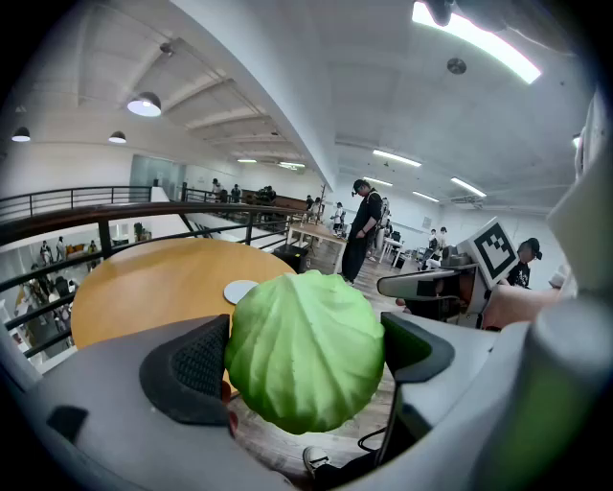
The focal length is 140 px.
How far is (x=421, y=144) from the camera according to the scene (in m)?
2.848

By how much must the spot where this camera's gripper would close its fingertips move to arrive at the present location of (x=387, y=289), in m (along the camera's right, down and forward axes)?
(0.105, 0.010, 0.074)

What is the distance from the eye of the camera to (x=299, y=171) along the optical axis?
615.1 cm

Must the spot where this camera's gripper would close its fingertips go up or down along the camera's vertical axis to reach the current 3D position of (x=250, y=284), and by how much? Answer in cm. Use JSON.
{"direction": "down", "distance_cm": 11.4}

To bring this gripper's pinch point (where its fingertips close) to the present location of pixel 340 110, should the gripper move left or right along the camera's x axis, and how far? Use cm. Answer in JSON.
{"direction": "right", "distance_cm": 81.3}

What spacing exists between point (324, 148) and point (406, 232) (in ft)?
17.939

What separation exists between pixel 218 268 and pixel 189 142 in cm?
711.9

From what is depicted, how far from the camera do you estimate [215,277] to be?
0.552 meters

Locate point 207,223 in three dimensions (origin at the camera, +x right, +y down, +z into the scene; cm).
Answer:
(-376.3, -77.3, 482.9)

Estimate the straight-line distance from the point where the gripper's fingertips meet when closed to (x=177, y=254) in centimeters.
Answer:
86.1

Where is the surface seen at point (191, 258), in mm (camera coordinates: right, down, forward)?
(-594, 73, 626)

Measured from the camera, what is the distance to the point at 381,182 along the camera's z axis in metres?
5.829

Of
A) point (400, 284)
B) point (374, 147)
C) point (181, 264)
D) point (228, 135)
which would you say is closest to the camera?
point (400, 284)

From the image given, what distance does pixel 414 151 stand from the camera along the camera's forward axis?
3.308 metres

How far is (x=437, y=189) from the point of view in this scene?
4.984 meters

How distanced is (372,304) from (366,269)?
1550 millimetres

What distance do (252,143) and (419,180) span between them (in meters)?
7.484

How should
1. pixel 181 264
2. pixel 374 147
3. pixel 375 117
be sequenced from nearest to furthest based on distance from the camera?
pixel 181 264 < pixel 375 117 < pixel 374 147

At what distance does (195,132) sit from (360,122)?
20.564ft

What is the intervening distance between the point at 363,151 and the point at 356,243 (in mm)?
4073

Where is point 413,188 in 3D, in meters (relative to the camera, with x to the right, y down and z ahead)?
(4.855, -2.555, 5.506)

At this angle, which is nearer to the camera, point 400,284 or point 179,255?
point 400,284

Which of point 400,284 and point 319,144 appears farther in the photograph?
point 319,144

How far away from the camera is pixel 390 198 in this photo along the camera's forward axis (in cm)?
603.7

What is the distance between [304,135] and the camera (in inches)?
80.29

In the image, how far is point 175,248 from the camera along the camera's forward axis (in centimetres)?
65.8

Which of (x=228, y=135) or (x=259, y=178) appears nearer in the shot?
(x=228, y=135)
